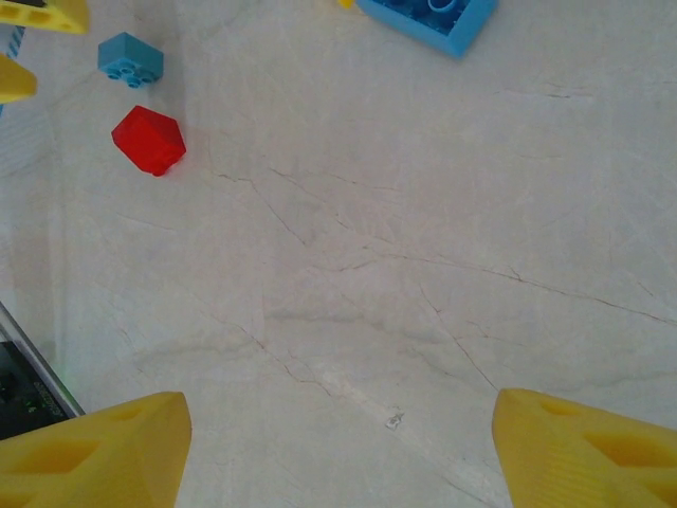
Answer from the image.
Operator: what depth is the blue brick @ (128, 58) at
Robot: 0.28 m
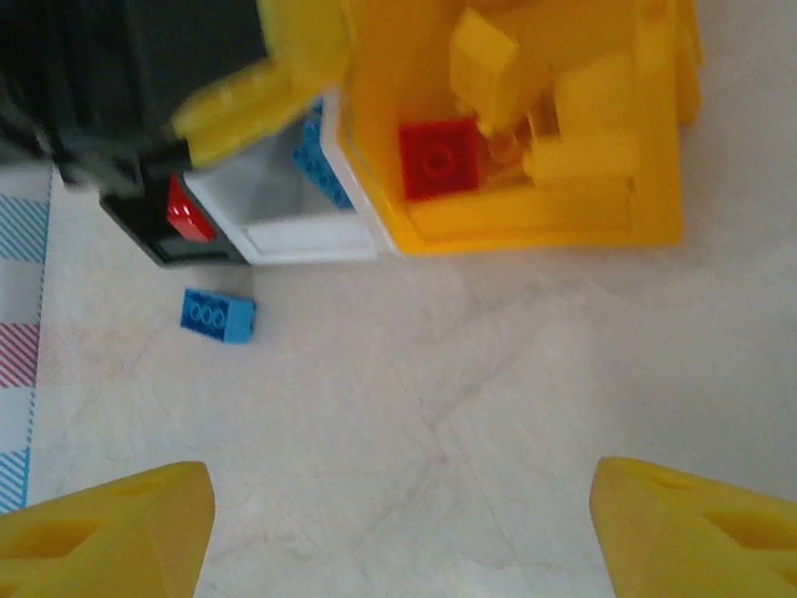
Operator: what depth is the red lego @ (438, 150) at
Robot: 0.21 m
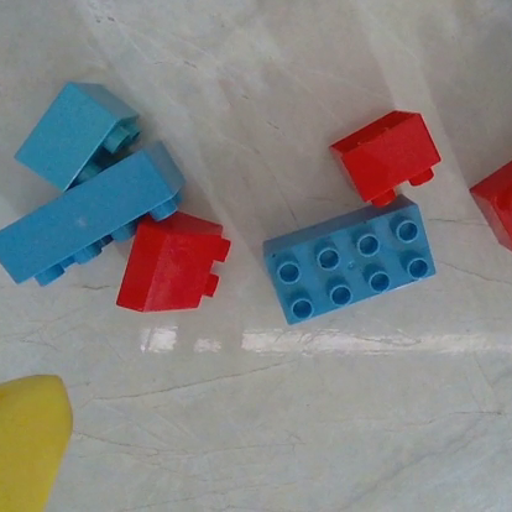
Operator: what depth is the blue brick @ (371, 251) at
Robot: 0.19 m
